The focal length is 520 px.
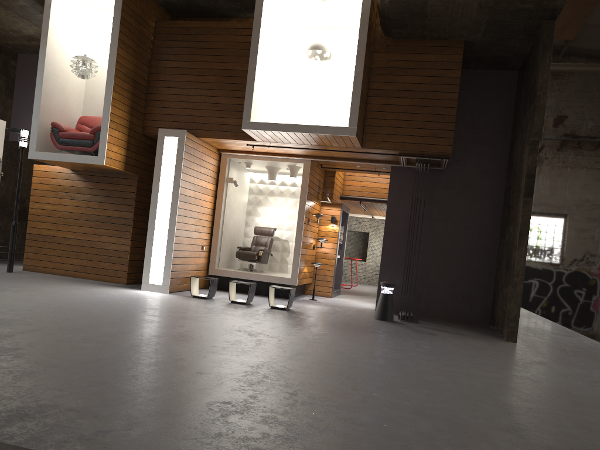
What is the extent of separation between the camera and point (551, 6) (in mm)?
7661

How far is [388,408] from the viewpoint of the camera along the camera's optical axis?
12.9ft

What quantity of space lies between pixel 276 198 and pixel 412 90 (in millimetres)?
4687

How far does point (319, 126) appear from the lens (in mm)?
8707

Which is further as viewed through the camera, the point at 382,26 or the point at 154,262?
the point at 154,262

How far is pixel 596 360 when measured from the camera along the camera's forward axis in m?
7.44

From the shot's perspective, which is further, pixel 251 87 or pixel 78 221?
pixel 78 221

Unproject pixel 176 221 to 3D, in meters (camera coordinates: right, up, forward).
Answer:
(-2.32, 0.55, 9.73)

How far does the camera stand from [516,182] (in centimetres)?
905

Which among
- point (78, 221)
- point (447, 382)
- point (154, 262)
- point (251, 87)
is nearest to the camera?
point (447, 382)

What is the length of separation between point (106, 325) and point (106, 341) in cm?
87

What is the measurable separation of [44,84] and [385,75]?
6.33 meters

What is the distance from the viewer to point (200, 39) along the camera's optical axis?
10.2 m

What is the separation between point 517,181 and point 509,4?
9.28ft

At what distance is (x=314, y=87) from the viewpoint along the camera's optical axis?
413 inches

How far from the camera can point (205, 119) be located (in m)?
10.2

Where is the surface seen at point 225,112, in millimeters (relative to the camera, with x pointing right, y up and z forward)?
(-1438, 2692, 10071)

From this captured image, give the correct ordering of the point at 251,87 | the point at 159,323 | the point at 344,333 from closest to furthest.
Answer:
the point at 159,323 → the point at 344,333 → the point at 251,87

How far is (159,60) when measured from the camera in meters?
10.4

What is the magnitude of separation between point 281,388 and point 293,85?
7858 mm

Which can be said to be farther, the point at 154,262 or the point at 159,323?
the point at 154,262

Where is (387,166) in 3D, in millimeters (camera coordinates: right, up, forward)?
(1853, 1807, 11053)

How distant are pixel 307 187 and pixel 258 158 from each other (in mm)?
1281
